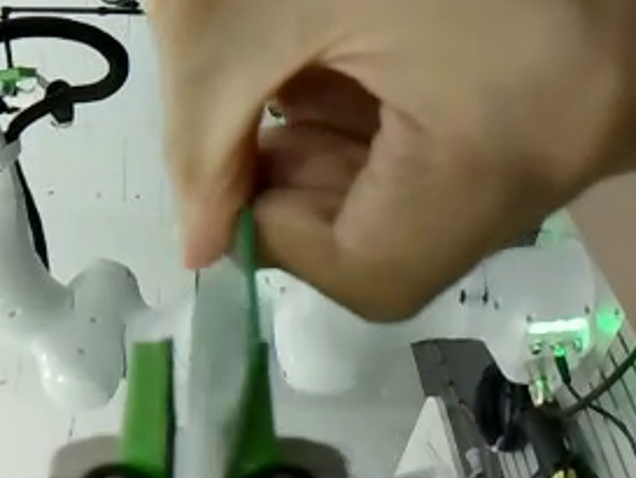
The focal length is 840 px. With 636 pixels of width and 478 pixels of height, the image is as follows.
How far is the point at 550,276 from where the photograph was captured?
39.13 inches

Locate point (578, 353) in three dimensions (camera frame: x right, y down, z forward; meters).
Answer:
(0.321, 0.141, 0.987)

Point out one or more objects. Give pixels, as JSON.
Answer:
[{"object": "thin board", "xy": [213, 383]}]

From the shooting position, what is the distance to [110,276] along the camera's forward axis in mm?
1078

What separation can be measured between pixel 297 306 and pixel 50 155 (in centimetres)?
285.5

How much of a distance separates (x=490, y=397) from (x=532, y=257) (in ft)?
1.066

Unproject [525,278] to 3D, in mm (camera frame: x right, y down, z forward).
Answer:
(249, 50, 984)

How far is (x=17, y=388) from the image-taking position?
293.8cm

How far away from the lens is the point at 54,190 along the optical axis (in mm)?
3610

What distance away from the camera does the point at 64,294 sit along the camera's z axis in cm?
102.3

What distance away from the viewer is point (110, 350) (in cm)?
102.8

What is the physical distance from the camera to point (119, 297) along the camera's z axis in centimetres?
106.8

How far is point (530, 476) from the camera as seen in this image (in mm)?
1142
